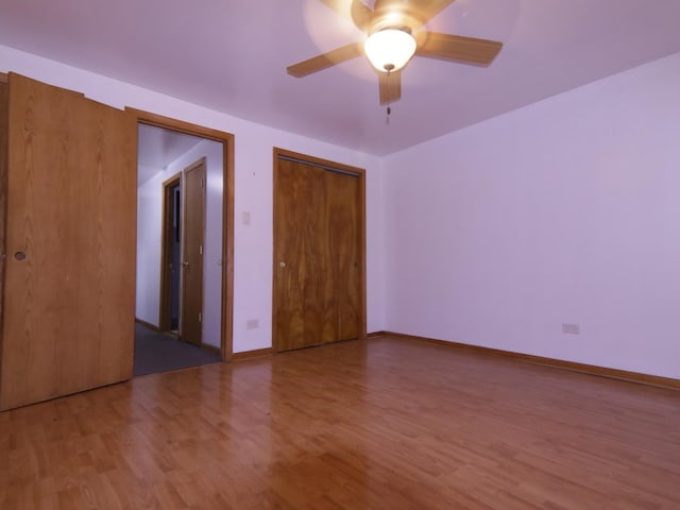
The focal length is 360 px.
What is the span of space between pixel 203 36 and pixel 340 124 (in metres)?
1.76

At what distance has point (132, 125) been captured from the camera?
2.92 m

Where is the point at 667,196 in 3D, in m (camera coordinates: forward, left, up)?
(2.71, -2.49, 0.45)

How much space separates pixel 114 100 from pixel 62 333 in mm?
1891

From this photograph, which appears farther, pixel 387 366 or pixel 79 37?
pixel 387 366

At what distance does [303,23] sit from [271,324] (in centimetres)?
278

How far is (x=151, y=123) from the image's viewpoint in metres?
3.18

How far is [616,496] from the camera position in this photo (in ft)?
4.55

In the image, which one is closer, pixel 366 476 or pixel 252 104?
pixel 366 476

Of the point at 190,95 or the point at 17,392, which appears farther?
the point at 190,95

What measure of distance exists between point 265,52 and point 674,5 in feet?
8.57

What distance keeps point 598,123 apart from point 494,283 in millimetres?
1689

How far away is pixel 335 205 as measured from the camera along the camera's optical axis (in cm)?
459

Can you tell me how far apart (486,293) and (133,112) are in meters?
3.77

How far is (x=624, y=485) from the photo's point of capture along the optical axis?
57.5 inches

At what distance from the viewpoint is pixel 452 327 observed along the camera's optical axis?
4113 millimetres

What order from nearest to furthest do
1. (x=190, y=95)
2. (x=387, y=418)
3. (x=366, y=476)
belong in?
(x=366, y=476) < (x=387, y=418) < (x=190, y=95)

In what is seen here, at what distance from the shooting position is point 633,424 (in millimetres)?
2045

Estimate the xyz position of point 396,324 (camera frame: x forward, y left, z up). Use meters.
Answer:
(4.80, -0.76, -0.94)

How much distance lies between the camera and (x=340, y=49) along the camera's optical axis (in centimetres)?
201

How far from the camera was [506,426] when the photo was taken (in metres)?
2.02

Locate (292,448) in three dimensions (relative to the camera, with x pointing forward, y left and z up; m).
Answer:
(1.76, 0.23, -0.95)

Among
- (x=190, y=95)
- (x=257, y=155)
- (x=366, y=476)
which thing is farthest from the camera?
(x=257, y=155)
